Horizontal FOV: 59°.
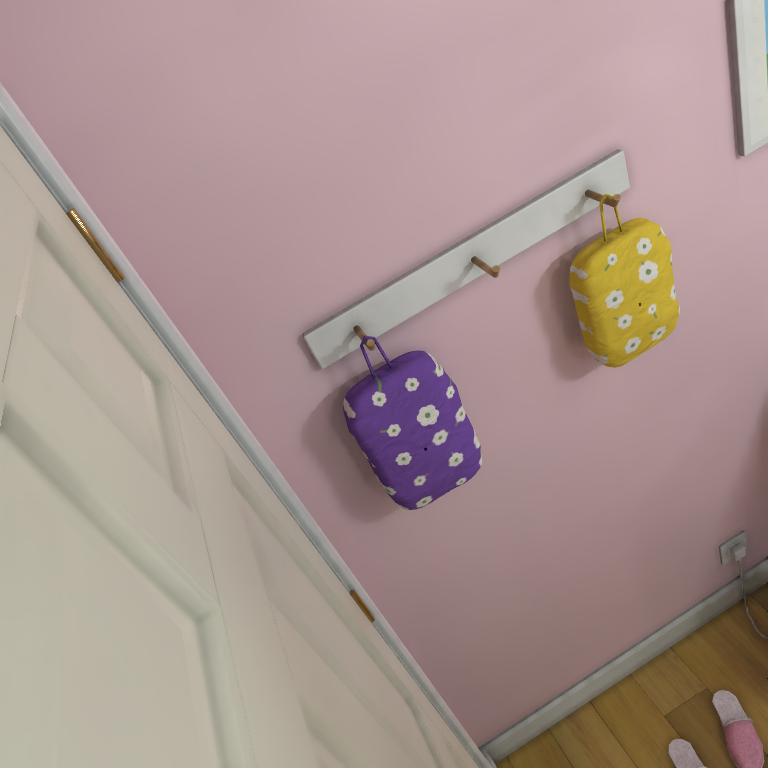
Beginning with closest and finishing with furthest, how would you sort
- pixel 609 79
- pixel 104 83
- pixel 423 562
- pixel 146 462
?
pixel 146 462
pixel 104 83
pixel 609 79
pixel 423 562

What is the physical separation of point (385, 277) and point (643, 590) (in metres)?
1.217

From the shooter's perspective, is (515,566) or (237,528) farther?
(515,566)

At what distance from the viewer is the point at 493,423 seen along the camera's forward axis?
4.250ft

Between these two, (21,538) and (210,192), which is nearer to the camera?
(21,538)

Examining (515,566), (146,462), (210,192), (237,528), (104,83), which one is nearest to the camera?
(146,462)

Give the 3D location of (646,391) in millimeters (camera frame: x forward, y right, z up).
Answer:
(1412, 549, -16)

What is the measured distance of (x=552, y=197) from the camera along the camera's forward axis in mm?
1085

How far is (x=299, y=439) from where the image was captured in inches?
45.19

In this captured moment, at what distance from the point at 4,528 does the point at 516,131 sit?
937 millimetres

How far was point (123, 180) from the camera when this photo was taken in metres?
0.859

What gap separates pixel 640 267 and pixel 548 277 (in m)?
0.151

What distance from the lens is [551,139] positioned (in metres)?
1.054

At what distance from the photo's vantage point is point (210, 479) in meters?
0.644

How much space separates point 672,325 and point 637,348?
0.078 metres

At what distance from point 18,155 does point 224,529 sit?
41.1 cm

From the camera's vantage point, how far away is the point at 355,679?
78.4cm

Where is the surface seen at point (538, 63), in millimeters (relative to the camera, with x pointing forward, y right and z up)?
(987, 226, 468)

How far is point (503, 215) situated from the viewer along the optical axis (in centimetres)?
108.7

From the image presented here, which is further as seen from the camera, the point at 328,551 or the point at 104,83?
the point at 328,551

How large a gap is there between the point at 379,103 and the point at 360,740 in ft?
2.554

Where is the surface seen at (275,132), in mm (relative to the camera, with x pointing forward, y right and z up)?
(899, -144, 335)

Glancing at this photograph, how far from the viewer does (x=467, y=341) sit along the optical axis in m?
1.180
